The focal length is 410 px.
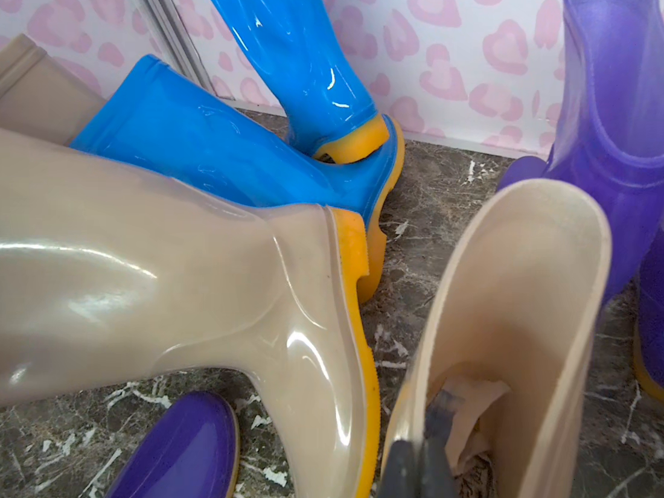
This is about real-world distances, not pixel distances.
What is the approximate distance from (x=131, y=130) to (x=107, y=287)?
0.451 ft

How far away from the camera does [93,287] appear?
279 millimetres

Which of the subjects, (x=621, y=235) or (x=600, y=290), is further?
(x=621, y=235)

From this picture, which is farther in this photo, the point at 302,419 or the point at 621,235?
the point at 302,419

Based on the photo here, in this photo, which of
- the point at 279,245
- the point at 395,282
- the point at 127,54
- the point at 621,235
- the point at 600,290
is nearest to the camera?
the point at 600,290

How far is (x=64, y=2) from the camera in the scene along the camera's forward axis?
0.62 metres

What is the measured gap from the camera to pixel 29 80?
13.38 inches

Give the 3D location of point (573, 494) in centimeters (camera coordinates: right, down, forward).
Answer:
(18.9, 18.0, 29.3)

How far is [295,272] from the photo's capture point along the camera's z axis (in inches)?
12.77

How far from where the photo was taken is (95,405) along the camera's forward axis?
460mm

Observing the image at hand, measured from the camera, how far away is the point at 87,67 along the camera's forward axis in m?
0.66

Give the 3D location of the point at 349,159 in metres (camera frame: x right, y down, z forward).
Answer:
(0.023, -0.091, 0.440)

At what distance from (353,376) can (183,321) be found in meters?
0.12

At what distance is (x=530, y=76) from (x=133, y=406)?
559 millimetres

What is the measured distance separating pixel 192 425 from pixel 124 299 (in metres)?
0.14

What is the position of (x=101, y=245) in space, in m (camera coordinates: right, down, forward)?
(-0.136, -0.003, 0.279)

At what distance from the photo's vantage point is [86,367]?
29.1 centimetres

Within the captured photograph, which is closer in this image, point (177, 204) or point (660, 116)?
point (660, 116)

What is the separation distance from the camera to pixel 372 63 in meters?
0.58

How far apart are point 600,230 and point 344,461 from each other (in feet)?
0.78

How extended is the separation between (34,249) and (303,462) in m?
0.21

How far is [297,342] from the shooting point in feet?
1.03

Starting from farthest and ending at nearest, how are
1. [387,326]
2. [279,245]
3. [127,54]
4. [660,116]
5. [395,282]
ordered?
[127,54] > [395,282] > [387,326] > [279,245] > [660,116]
